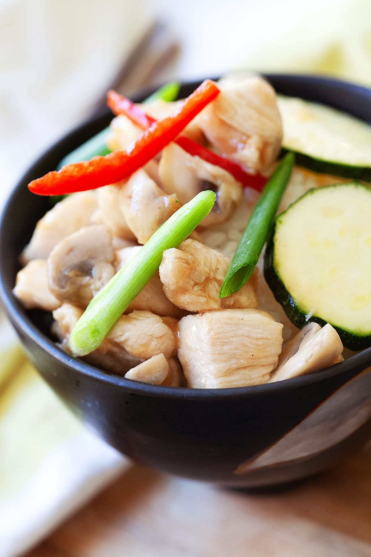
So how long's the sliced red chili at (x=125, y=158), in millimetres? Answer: 58 millimetres
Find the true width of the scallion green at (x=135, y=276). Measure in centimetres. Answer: 0.7 centimetres
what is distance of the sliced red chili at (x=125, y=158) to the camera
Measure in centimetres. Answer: 24.3 centimetres
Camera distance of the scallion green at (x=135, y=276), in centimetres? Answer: 22.6 centimetres
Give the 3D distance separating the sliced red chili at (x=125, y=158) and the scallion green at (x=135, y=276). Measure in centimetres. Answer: 3.8 centimetres
